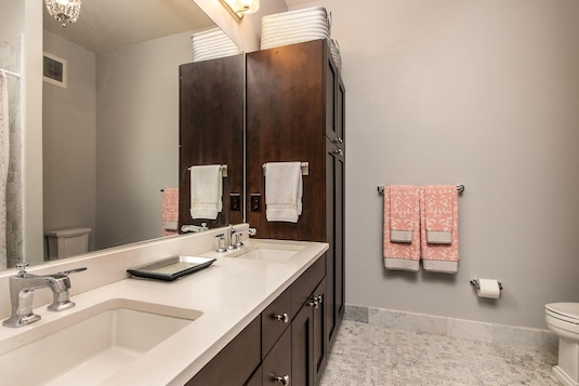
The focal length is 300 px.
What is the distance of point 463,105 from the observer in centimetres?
231

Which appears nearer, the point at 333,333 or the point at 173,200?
the point at 173,200

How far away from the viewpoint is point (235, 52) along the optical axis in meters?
1.82

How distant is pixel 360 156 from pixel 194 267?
1814 mm

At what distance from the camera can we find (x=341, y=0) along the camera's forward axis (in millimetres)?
2560

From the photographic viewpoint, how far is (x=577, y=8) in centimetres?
214

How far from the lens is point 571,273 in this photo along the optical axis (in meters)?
2.16

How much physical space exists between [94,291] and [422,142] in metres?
2.31

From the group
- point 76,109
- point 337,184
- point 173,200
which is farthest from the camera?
point 337,184

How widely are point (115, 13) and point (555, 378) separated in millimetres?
2840

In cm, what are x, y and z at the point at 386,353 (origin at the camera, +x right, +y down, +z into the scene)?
(64, 106, 206)

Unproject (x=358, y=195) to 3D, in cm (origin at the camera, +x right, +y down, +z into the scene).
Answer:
(56, 2, 253)

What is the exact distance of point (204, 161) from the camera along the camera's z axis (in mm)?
1616

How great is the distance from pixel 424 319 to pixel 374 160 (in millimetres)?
1281

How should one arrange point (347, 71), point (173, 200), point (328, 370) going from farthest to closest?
point (347, 71), point (328, 370), point (173, 200)

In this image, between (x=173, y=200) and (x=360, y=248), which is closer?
(x=173, y=200)

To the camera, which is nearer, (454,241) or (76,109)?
(76,109)

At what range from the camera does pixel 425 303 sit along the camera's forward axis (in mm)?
2403

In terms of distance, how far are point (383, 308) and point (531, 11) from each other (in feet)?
7.82

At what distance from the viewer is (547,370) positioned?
1.94 metres

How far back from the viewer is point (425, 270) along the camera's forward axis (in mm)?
2376

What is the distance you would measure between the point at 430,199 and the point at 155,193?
1.93m

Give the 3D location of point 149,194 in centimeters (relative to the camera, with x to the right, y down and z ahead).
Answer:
(-56, 0, 117)
